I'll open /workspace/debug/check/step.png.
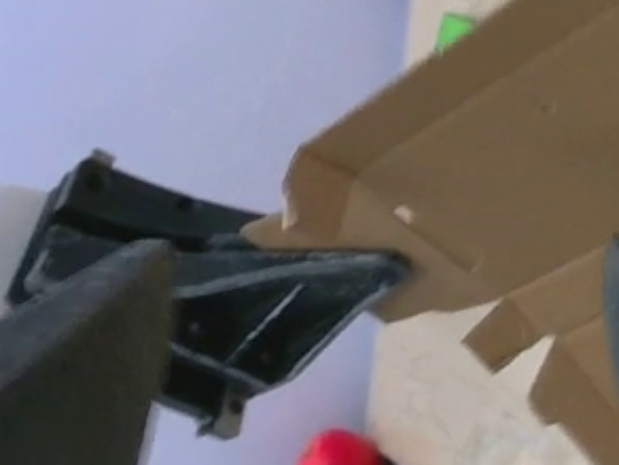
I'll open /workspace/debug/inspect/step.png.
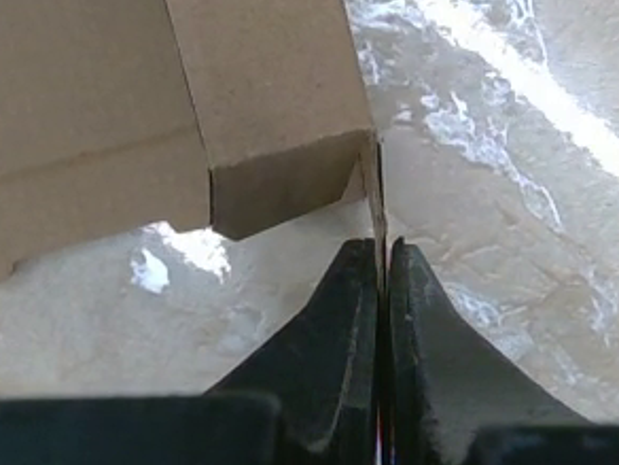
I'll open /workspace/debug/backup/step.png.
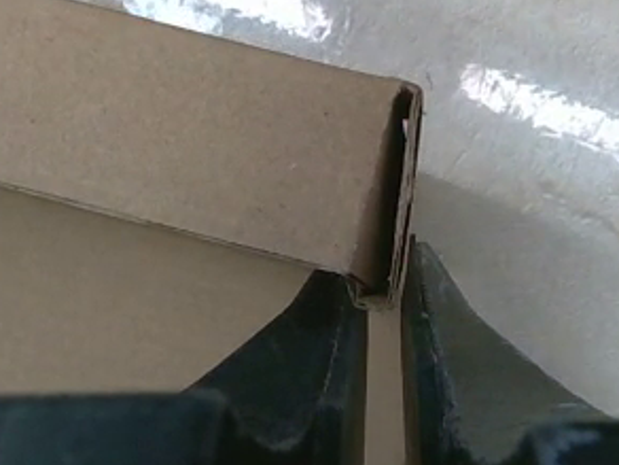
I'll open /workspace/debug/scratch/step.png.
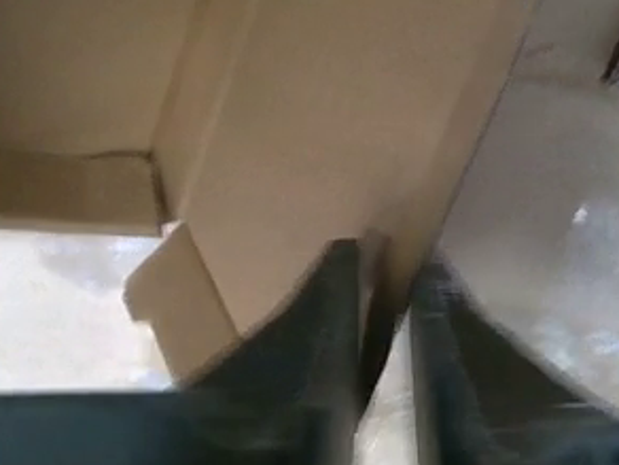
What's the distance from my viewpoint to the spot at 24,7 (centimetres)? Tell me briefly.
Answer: That's 20.2 cm.
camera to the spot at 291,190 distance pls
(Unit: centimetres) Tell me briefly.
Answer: Depth: 17.2 cm.
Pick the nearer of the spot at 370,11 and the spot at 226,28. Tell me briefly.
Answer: Closer: the spot at 370,11
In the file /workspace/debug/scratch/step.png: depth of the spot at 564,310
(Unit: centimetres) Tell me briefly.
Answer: About 19.3 cm.
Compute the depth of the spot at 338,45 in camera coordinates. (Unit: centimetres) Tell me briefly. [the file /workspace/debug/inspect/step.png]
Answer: 11.2 cm.
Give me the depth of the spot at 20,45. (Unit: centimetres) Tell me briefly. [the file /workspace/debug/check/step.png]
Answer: The camera is 76.2 cm from the spot at 20,45.
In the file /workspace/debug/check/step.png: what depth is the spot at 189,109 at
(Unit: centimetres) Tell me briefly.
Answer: Depth: 80.4 cm.
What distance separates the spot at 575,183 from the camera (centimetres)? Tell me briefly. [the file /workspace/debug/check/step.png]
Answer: 22.4 cm.
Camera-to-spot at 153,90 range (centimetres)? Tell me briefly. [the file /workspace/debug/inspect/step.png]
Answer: I'd say 19.9 cm.
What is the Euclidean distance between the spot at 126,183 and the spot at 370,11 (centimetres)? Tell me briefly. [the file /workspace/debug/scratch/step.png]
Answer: roughly 10.6 cm
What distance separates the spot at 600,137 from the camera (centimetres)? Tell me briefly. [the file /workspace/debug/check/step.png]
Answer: Approximately 20.7 cm.
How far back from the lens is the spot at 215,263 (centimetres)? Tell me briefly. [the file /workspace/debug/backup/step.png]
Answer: 18.3 cm or so.
